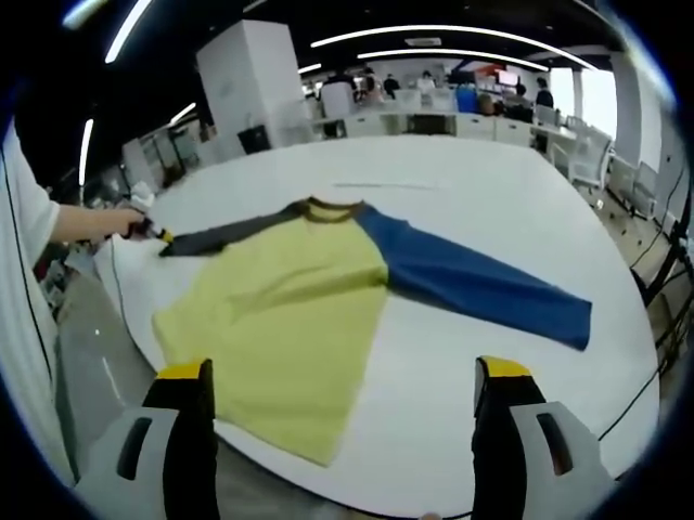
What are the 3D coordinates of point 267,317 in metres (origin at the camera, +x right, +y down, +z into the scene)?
(-0.101, 0.076, 0.288)

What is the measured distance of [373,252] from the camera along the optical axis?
1.126 ft

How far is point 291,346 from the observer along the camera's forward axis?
250 mm

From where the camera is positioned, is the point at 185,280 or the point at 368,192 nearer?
the point at 185,280

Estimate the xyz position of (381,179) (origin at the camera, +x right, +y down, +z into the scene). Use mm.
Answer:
(99, -212, 568)

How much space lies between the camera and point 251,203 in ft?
2.04

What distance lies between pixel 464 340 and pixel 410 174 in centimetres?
47.2

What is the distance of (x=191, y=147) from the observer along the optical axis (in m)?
4.74

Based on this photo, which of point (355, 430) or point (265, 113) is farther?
point (265, 113)

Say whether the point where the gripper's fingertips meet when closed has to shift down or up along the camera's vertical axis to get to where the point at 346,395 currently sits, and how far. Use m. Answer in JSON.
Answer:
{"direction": "down", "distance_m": 0.076}

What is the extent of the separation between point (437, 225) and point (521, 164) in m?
0.55

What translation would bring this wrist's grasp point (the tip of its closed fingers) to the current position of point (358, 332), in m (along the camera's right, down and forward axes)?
(0.006, 0.025, 0.122)

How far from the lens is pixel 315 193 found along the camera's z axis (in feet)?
1.88

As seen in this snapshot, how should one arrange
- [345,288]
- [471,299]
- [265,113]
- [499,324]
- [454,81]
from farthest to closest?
[454,81] → [265,113] → [345,288] → [471,299] → [499,324]

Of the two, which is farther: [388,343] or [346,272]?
[346,272]

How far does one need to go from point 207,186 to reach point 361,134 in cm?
183.4

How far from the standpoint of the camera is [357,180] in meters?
0.59

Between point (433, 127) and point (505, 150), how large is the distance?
250.3cm

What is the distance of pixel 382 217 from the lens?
412mm

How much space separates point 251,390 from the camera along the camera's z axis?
0.689ft

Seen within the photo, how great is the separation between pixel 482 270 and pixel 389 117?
267.1 cm

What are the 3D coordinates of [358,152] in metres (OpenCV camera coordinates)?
(0.059, -0.421, 0.823)

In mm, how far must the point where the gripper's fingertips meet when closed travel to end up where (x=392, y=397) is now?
101

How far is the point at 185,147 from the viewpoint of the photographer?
4.71 m

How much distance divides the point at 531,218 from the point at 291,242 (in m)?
0.48

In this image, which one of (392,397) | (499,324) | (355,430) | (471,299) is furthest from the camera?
(471,299)

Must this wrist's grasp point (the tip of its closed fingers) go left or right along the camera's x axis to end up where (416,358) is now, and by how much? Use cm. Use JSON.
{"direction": "right", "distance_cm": 6.4}
